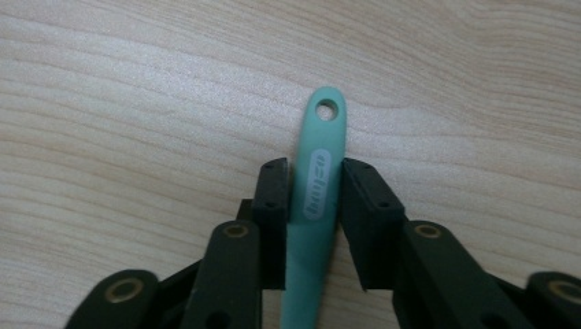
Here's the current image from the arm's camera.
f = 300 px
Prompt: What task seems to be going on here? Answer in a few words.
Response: Gripping a utensil-like handle

Prompt: How far is the spot at column 413, row 315 from the wood-grain counter at column 137, row 103? Tell me briefly.
Response: 0.111 m

Prompt: Is the spot at column 76, row 233 out past 0.16 m from the camera? Return a boolean.
Response: False

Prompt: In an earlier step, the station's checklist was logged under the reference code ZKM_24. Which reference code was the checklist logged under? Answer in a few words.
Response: ZKM_24

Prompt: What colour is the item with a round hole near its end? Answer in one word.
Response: Teal

Prompt: Depth check: which is nearer the camera, the wood-grain counter at column 137, row 103 or the spot at column 413, row 315? Answer in a sentence.
Response: The spot at column 413, row 315 is nearer the lens.

Prompt: How far from the camera would you say the spot at column 478, row 92 is? Tell me briefly.
Response: Somewhere near 0.113 m.

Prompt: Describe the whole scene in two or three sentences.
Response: Two black gripper jaws are closed around a slim teal handle with a rounded end and a hole in it. A pale oval with raised lettering is visible on the handle. Behind it is a light surface with a wood-grain pattern.

